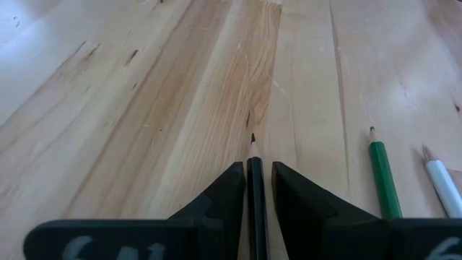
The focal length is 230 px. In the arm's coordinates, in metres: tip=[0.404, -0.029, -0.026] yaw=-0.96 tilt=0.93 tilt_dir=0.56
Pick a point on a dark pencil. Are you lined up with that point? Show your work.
Dark pencil: at (255, 180)
Going straight down, the gripper lands at: (254, 172)
Error right in the image ≈ -0.002 m
Error up in the image ≈ -0.012 m
Image right, in the arm's axes = (cos(yaw), sin(yaw)) = (cos(-0.96), sin(-0.96)) = (0.574, -0.819)
Image up, in the arm's axes = (-sin(yaw), cos(yaw)) = (0.819, 0.574)
Move = error right × image right + error up × image up = -0.002 × (0.574, -0.819) + (-0.012) × (0.819, 0.574) = (-0.011, -0.005) m
Goal = tip + move = (0.404, -0.029) + (-0.011, -0.005) = (0.393, -0.034) m
Length of the move = √((-0.011)² + (-0.005)²) = 0.012 m
Lined up (within 0.02 m)? 0.012 < 0.02, so yes
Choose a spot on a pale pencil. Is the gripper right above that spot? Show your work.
Pale pencil: at (445, 186)
Going straight down, the gripper lands at: (254, 172)
Error right in the image ≈ 0.068 m
Error up in the image ≈ -0.014 m
Image right, in the arm's axes = (cos(yaw), sin(yaw)) = (cos(-0.96), sin(-0.96)) = (0.574, -0.819)
Image up, in the arm's axes = (-sin(yaw), cos(yaw)) = (0.819, 0.574)
Move = error right × image right + error up × image up = 0.068 × (0.574, -0.819) + (-0.014) × (0.819, 0.574) = (0.028, -0.064) m
Goal = tip + move = (0.404, -0.029) + (0.028, -0.064) = (0.432, -0.093) m
Length of the move = √(0.028² + (-0.064)²) = 0.070 m
Lined up (within 0.02 m)? 0.070 ≥ 0.02, so no
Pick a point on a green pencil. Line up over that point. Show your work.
Green pencil: at (382, 177)
Going straight down, the gripper lands at: (254, 172)
Error right in the image ≈ 0.046 m
Error up in the image ≈ -0.010 m
Image right, in the arm's axes = (cos(yaw), sin(yaw)) = (cos(-0.96), sin(-0.96)) = (0.574, -0.819)
Image up, in the arm's axes = (-sin(yaw), cos(yaw)) = (0.819, 0.574)
Move = error right × image right + error up × image up = 0.046 × (0.574, -0.819) + (-0.010) × (0.819, 0.574) = (0.018, -0.043) m
Goal = tip + move = (0.404, -0.029) + (0.018, -0.043) = (0.422, -0.072) m
Length of the move = √(0.018² + (-0.043)²) = 0.047 m
Lined up before the move (within 0.02 m)? 0.047 ≥ 0.02, so no
